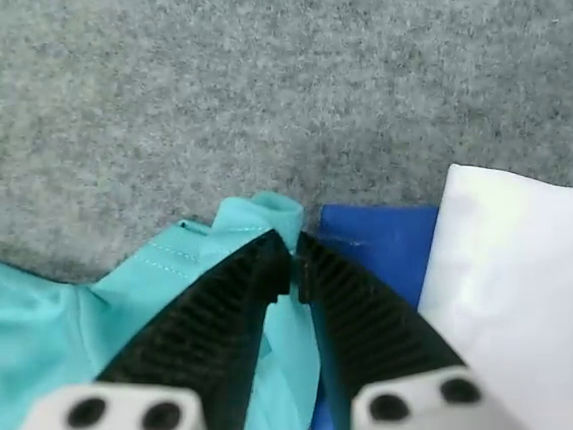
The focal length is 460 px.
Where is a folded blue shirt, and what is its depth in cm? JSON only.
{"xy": [376, 243], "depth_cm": 16.7}
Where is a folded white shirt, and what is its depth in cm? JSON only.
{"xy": [538, 291], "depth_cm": 15.3}
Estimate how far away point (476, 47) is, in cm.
17.6
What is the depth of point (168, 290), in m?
0.155
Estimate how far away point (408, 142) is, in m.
0.177
